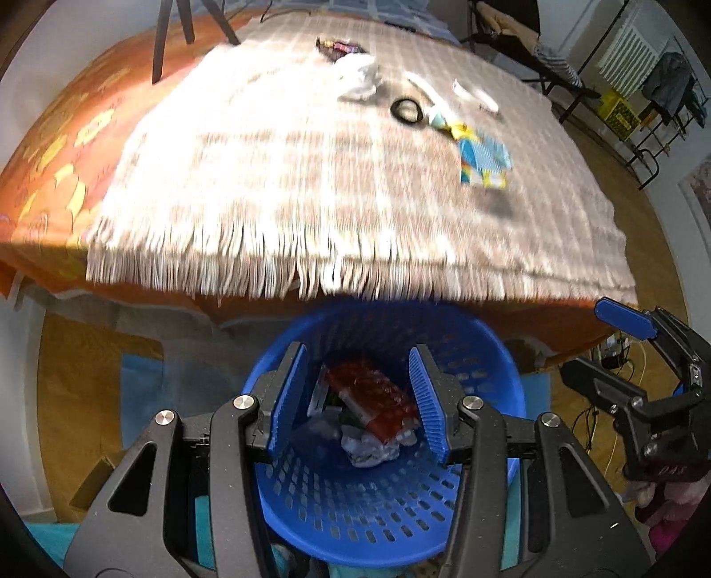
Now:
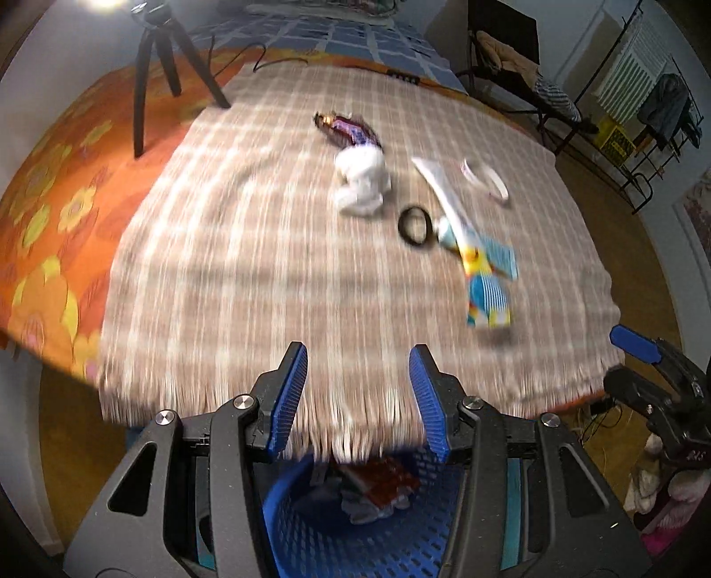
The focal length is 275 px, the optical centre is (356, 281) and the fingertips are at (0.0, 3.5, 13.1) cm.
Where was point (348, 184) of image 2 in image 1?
[344, 78]
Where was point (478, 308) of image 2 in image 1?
[470, 166]
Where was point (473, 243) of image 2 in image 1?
[461, 120]
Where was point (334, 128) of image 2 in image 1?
[333, 48]
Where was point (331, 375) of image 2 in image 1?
[323, 209]
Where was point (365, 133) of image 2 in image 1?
[361, 50]
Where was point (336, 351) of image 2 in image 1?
[330, 189]
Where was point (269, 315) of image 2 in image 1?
[267, 163]
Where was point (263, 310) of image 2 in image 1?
[262, 159]
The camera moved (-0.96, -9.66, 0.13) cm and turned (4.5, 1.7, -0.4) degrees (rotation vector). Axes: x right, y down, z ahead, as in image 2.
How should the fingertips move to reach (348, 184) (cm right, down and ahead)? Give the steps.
Same point in image 1: (344, 78)
Lens distortion: too large to triangulate
Depth ≈ 24.7 cm
Right of the camera ≈ -0.8 cm
Down from the camera ≈ -9.1 cm
From the fingertips = (right, down, depth) − fingertips = (-0.8, -9.1, 24.7) − (0.0, 3.5, 13.1) = (-0.8, -12.6, 11.6) cm
Between the fingers? no
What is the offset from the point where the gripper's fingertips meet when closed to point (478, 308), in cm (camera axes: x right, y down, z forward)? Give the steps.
Same point in image 1: (470, 166)
Lens distortion: too large to triangulate
Depth ≈ 19.8 cm
Right of the camera ≈ 9.5 cm
Down from the camera ≈ 2.1 cm
From the fingertips = (right, down, depth) − fingertips = (9.5, 2.1, 19.8) − (0.0, 3.5, 13.1) = (9.5, -1.4, 6.7) cm
Between the fingers? no
